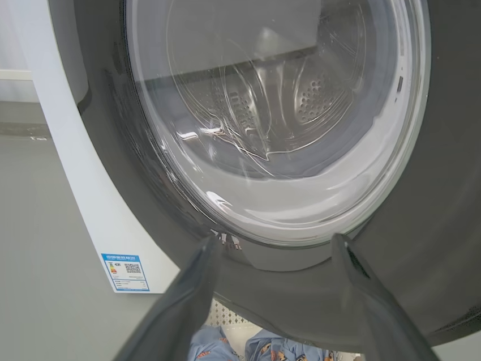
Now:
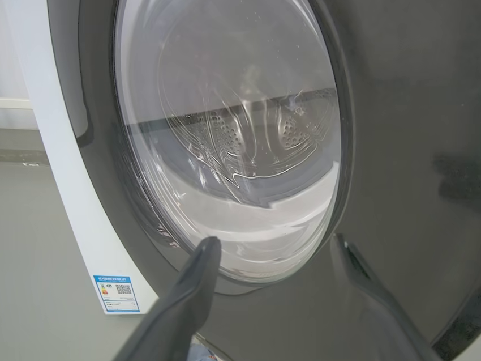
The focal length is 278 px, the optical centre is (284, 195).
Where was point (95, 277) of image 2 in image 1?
[103, 256]
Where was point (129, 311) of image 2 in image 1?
[139, 290]
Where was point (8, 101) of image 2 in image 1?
[13, 73]
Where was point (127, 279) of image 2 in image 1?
[136, 258]
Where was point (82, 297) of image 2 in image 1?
[91, 274]
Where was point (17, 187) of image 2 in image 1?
[25, 162]
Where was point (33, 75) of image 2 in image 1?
[28, 32]
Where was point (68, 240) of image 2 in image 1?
[76, 216]
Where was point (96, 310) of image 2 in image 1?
[105, 288]
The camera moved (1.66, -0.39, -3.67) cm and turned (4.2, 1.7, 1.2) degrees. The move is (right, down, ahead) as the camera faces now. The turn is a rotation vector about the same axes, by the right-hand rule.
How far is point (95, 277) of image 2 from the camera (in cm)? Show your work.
Match in image 1: (103, 256)
Lens distortion: small
Corrected for the turn = (103, 256) rotated by (-4.2, -1.7, -1.2) degrees = (89, 283)
Shift in x = 89 − 95 = -6 px, too small to triangulate
Depth ≈ 49.4 cm
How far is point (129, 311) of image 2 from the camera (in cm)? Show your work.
Match in image 1: (139, 290)
Lens distortion: small
Corrected for the turn = (139, 290) rotated by (-4.2, -1.7, -1.2) degrees = (126, 318)
Shift in y = 318 − 311 = 7 px, too small to triangulate
Depth ≈ 54.5 cm
